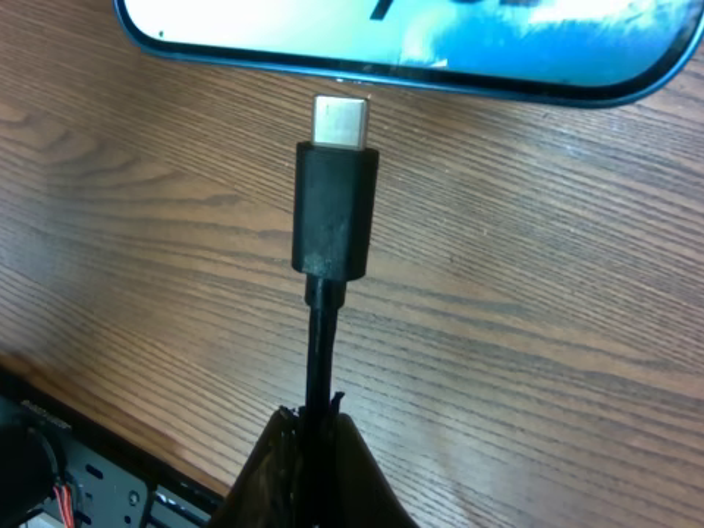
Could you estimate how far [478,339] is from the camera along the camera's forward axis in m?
0.271

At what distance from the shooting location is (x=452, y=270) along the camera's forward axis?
0.884ft

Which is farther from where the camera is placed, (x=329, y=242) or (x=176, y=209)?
(x=176, y=209)

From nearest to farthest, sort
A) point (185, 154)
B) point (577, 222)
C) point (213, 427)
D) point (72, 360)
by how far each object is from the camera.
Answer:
1. point (577, 222)
2. point (185, 154)
3. point (213, 427)
4. point (72, 360)

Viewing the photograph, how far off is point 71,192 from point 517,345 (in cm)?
31.9

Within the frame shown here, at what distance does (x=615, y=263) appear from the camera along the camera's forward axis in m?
0.248

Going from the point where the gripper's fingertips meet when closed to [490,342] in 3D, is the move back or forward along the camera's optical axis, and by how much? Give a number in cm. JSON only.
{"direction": "forward", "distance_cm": 17.5}

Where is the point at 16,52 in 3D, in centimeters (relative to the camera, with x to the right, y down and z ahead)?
(-24.6, -15.6, 33.2)

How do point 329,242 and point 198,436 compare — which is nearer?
point 329,242

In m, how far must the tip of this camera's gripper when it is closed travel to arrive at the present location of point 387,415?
0.207

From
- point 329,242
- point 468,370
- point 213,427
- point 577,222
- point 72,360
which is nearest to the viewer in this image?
point 329,242

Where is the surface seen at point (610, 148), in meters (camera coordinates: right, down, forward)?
(0.127, -0.057, 0.241)

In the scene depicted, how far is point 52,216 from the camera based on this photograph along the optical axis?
13.52 inches

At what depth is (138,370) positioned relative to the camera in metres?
0.340

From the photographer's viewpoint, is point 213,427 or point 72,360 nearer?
point 213,427

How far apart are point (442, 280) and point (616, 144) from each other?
109 millimetres

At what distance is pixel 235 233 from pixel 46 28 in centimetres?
20.5

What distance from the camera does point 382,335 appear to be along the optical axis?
0.286 m

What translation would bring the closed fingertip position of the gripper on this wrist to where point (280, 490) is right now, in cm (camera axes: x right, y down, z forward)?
(-0.4, -0.4, -3.2)

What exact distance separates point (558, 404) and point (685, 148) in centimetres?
14.2

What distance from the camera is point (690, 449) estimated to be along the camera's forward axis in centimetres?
25.1

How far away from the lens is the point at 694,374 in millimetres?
245

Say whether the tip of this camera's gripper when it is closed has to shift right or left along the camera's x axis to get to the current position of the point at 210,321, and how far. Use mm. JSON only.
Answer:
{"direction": "left", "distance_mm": 90}

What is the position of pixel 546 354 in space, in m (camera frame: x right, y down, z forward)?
(0.104, 0.049, 0.263)

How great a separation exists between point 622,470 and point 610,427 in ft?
0.079

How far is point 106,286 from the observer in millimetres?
338

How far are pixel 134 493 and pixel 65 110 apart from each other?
0.276 m
